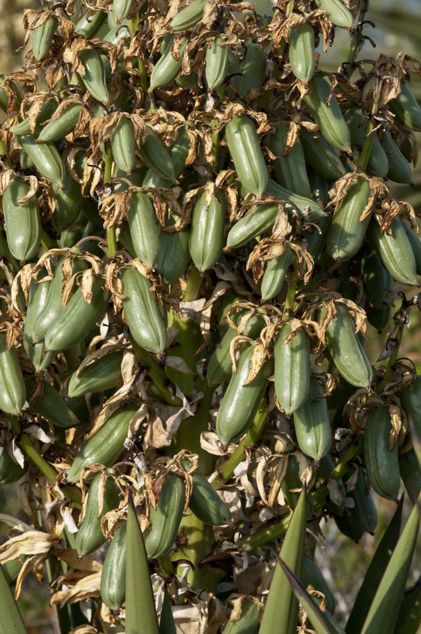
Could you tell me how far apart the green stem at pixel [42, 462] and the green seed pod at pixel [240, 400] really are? The actual distance between the green stem at pixel [42, 462] and the green seed pod at pixel [240, 400] is close to 19.8 cm.
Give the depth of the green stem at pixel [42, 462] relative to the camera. The green stem at pixel [42, 462] sits 100.6 cm from the camera.
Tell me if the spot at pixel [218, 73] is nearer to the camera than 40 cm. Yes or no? No
